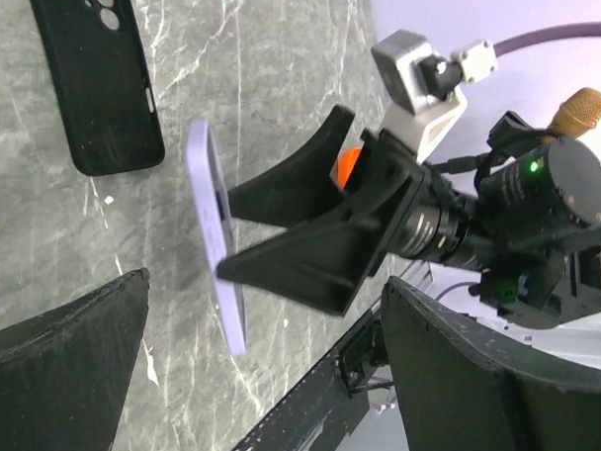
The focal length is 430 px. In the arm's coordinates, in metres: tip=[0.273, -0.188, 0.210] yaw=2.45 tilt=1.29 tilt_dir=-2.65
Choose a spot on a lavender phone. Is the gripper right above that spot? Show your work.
Lavender phone: at (203, 156)
Going straight down, the gripper lands at: (22, 295)
Offset right in the image ≈ 0.029 m
Offset up in the image ≈ 0.071 m
Image right, in the arm's axes = (cos(yaw), sin(yaw)) = (cos(2.45), sin(2.45)) = (-0.770, 0.638)
Image up, in the arm's axes = (-sin(yaw), cos(yaw)) = (-0.638, -0.770)
Move = offset right * image right + offset up * image up = 0.029 * (-0.770, 0.638) + 0.071 * (-0.638, -0.770) = (-0.068, -0.036) m
Target = tip + move = (0.273, -0.188) + (-0.068, -0.036) = (0.205, -0.224) m
Distance to move = sqrt((-0.068)^2 + (-0.036)^2) = 0.077 m
Lined up (within 0.02 m)? 0.077 >= 0.02, so no
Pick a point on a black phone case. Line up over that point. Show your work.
Black phone case: at (92, 47)
Going straight down, the gripper lands at: (22, 295)
Offset right in the image ≈ 0.020 m
Offset up in the image ≈ 0.183 m
Image right, in the arm's axes = (cos(yaw), sin(yaw)) = (cos(2.45), sin(2.45)) = (-0.770, 0.638)
Image up, in the arm's axes = (-sin(yaw), cos(yaw)) = (-0.638, -0.770)
Move = offset right * image right + offset up * image up = 0.020 * (-0.770, 0.638) + 0.183 * (-0.638, -0.770) = (-0.132, -0.128) m
Target = tip + move = (0.273, -0.188) + (-0.132, -0.128) = (0.141, -0.316) m
Distance to move = sqrt((-0.132)^2 + (-0.128)^2) = 0.184 m
Lined up to begin with (within 0.02 m)? 0.184 >= 0.02, so no
